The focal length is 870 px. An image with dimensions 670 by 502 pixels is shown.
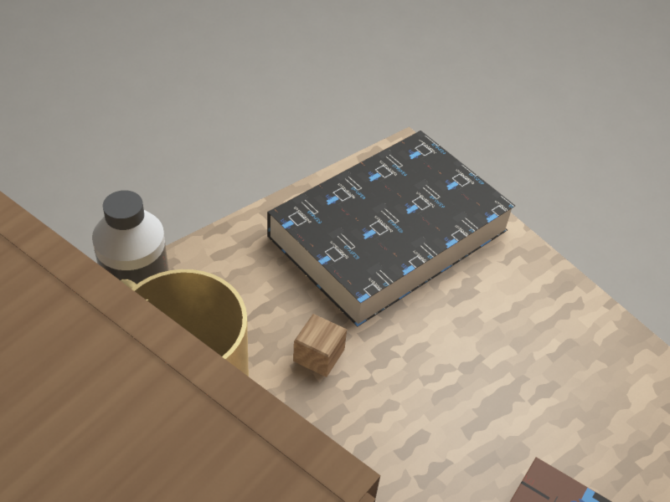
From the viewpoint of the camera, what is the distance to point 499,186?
1.88m

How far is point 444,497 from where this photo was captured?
64.6 centimetres

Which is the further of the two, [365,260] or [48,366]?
[365,260]

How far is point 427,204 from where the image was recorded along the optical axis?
31.35 inches

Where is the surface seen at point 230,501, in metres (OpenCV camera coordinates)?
(-0.032, 0.078, 0.272)

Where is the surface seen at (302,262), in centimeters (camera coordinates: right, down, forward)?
(-2.9, 1.0, 77.4)

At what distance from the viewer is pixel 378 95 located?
2061mm

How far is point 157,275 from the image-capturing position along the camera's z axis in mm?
621

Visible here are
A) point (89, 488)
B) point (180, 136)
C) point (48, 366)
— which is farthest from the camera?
point (180, 136)

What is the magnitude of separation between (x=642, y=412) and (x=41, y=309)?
21.14 inches

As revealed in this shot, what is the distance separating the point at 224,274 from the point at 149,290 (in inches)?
5.97

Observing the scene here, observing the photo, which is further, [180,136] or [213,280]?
[180,136]

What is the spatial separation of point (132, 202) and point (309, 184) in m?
0.23

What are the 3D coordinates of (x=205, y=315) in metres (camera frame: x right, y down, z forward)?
(-0.098, 0.049, 0.661)

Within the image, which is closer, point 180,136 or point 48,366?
point 48,366

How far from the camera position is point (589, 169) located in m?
1.94

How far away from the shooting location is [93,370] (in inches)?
11.82

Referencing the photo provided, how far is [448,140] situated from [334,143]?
0.26 metres

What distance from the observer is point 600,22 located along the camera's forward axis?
2.32 metres

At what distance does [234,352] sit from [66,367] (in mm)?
288

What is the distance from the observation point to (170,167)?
6.105 feet

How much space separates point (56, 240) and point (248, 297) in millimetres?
424

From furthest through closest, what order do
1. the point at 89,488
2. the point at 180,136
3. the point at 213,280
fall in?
1. the point at 180,136
2. the point at 213,280
3. the point at 89,488
